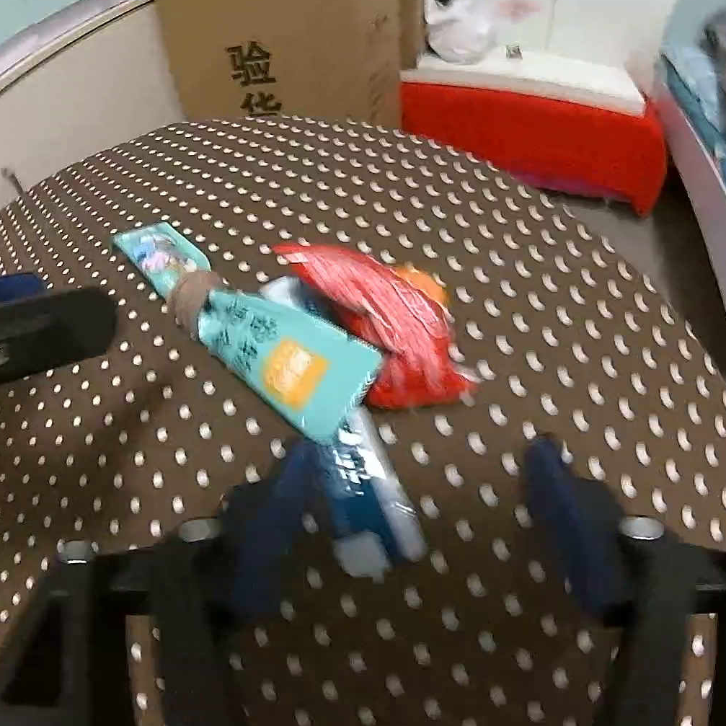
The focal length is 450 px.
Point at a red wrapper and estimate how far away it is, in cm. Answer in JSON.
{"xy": [391, 319], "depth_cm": 13.0}
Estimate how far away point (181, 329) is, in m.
0.15
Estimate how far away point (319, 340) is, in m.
0.12
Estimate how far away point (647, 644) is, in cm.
4.7
